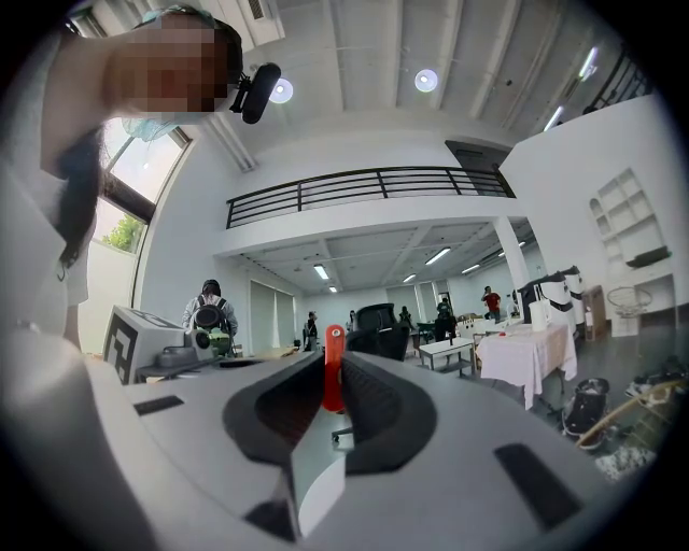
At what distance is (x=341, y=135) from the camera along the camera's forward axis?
122.69 inches

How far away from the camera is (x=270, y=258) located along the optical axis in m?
3.552

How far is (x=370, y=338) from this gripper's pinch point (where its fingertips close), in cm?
92.5

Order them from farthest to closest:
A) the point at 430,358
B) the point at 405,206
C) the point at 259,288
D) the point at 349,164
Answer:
1. the point at 259,288
2. the point at 349,164
3. the point at 405,206
4. the point at 430,358

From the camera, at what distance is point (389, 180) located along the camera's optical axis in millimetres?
2822

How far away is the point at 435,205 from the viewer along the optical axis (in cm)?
239.5

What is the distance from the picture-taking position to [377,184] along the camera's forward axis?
2731 millimetres

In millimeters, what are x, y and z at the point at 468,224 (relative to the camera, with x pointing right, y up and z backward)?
(2870, 1120, -2986)

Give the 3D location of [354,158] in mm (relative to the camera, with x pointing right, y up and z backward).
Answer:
(302, 2401, -2943)

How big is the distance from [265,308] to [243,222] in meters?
2.483

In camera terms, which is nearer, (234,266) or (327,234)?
(327,234)

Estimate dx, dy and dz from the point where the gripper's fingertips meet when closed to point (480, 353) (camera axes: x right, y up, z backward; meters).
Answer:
(1.367, -0.713, -1.082)

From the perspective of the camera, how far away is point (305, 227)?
249.5 centimetres

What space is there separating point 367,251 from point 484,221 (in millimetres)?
2580

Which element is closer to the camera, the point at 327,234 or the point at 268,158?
the point at 327,234

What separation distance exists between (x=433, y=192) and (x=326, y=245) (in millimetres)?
2384

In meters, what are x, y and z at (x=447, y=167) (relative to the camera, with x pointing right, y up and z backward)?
(2.349, 2.353, -2.798)

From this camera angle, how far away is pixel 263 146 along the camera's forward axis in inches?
125.04

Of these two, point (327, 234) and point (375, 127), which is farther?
point (375, 127)

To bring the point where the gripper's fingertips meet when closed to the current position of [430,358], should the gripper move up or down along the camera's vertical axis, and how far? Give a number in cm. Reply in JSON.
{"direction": "down", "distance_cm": 104.6}

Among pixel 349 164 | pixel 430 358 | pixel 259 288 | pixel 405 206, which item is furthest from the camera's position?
pixel 259 288

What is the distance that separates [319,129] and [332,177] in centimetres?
161.1

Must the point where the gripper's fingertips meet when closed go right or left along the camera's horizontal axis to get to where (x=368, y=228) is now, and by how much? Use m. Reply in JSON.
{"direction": "right", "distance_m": 0.461}

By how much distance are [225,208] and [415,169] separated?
403.7cm

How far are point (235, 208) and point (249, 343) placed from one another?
3.030 m

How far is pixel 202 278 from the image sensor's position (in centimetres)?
227.3

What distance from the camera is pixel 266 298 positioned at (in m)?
4.472
